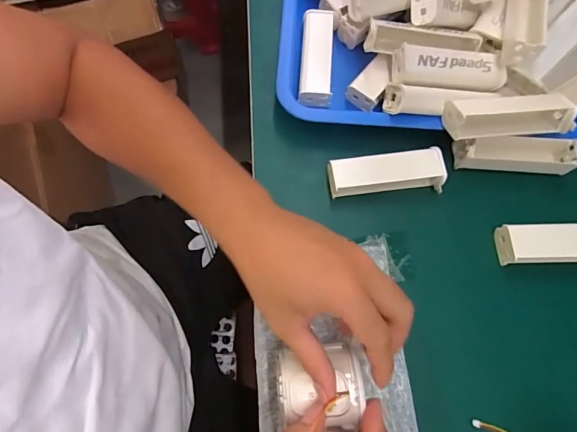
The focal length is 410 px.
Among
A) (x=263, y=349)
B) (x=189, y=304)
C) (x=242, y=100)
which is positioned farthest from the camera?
(x=242, y=100)

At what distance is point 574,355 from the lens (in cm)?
37.0

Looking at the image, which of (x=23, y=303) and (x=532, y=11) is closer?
(x=23, y=303)

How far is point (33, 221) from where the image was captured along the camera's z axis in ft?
0.82

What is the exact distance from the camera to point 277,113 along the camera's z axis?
428 mm

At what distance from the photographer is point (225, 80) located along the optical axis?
135.7cm

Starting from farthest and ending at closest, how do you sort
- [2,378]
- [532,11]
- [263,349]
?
[532,11], [263,349], [2,378]

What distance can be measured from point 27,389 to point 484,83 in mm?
429

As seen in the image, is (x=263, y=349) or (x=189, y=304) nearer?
(x=263, y=349)

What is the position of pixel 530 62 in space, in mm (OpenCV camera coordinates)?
(213, -135, 362)

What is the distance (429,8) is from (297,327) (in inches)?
12.25

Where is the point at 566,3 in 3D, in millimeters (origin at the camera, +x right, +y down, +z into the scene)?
(258, -198, 380)

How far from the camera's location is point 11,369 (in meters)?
0.22

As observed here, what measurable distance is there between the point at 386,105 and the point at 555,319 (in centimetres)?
24.1

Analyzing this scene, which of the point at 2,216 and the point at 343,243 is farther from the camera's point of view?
the point at 343,243

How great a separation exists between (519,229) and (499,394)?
14.5cm

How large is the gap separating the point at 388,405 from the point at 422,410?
0.07 meters

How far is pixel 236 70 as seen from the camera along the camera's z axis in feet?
4.36

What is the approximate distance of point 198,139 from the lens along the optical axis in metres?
0.32

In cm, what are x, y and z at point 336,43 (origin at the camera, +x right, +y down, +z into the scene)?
(5.3, -19.3, 44.5)

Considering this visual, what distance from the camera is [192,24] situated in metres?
1.17

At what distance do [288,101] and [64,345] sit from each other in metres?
0.28

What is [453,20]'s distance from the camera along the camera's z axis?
389 millimetres
